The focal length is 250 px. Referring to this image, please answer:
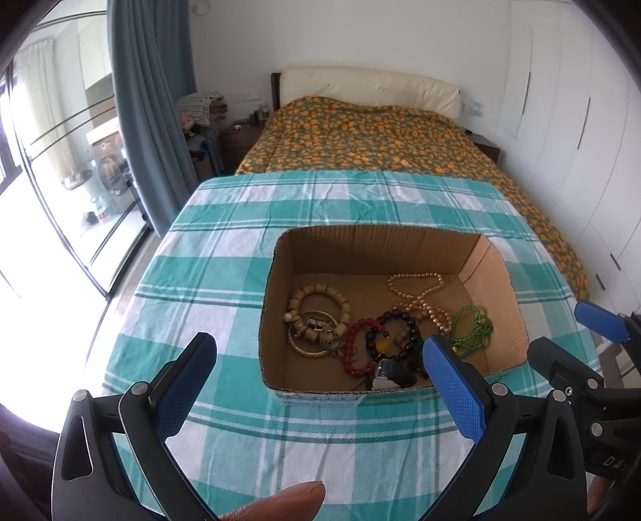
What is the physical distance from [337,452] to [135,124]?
181.3 centimetres

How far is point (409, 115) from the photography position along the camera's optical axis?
1722 mm

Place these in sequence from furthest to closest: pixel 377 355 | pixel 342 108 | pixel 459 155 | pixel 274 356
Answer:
pixel 342 108 → pixel 459 155 → pixel 377 355 → pixel 274 356

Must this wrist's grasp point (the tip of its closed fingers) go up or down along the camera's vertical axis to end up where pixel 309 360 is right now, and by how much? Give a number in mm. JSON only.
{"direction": "down", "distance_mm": 80}

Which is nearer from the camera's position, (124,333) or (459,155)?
(124,333)

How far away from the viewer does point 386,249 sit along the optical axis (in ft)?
1.104

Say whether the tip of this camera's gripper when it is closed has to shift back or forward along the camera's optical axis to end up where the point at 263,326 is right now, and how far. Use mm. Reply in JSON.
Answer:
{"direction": "forward", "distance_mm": 107}

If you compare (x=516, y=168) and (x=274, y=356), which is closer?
(x=274, y=356)

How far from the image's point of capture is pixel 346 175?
60.3 centimetres

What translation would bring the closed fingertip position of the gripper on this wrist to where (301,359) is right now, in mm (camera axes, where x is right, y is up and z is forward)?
(-21, -80, 157)

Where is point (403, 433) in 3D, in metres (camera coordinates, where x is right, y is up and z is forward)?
(0.097, -0.191, 0.221)

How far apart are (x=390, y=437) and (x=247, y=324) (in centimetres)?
23.6

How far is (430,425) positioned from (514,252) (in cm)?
40.3

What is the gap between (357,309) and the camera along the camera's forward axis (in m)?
0.336

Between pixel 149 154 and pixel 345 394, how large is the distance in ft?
5.676

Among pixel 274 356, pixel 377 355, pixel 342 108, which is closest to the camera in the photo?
pixel 274 356

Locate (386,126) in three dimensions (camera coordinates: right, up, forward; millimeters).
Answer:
(537, 1091, 1671)

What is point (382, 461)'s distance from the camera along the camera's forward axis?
201 mm

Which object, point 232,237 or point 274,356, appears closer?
point 274,356

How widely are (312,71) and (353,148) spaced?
95.9cm

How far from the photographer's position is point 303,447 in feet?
0.713

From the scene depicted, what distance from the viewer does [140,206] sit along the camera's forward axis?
4.950 feet

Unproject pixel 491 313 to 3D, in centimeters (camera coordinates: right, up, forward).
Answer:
(24.1, -6.6, 27.9)

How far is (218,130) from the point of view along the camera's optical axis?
1938 mm

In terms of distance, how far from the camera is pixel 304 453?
21.2cm

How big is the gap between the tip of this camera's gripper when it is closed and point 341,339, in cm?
17.8

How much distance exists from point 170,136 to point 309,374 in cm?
180.3
